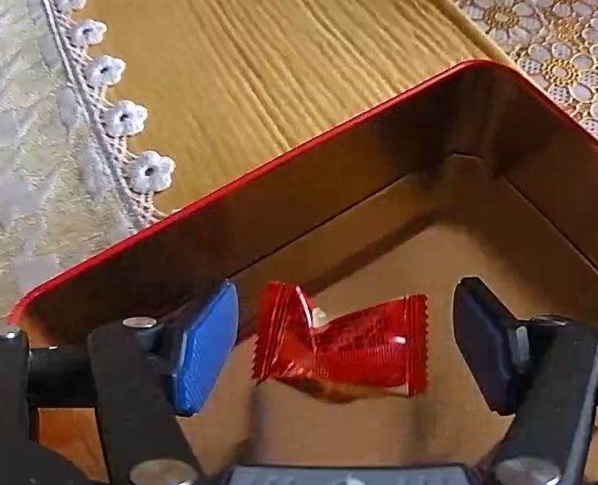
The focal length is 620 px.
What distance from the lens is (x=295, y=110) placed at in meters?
0.272

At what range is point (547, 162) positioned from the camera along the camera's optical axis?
20.4 cm

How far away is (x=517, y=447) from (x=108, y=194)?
0.714 feet

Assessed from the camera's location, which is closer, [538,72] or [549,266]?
[549,266]

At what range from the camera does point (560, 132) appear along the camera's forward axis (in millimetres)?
190

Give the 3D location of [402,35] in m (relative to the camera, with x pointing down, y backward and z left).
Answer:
(-0.102, -0.293, -0.051)

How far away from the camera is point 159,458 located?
0.226 ft

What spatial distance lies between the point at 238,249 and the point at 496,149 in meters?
0.101

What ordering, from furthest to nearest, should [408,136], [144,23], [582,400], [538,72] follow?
[144,23] → [538,72] → [408,136] → [582,400]

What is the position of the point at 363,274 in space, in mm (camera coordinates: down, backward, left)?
(12, -228, -23)

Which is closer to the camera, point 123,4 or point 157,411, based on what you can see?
point 157,411

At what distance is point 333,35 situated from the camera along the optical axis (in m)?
0.296

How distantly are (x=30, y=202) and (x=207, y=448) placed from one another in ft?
0.431

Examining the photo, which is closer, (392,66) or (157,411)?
(157,411)

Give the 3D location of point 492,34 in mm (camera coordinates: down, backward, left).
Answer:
(-105, -295, -99)

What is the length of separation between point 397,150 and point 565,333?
4.88 inches

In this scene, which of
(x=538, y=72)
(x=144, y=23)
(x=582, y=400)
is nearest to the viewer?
(x=582, y=400)

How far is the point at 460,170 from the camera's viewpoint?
0.771ft

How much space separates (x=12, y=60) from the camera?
0.984 feet

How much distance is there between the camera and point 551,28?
0.970 feet

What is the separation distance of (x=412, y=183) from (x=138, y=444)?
0.183 meters

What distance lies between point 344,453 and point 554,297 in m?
0.094

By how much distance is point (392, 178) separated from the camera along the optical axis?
9.08 inches
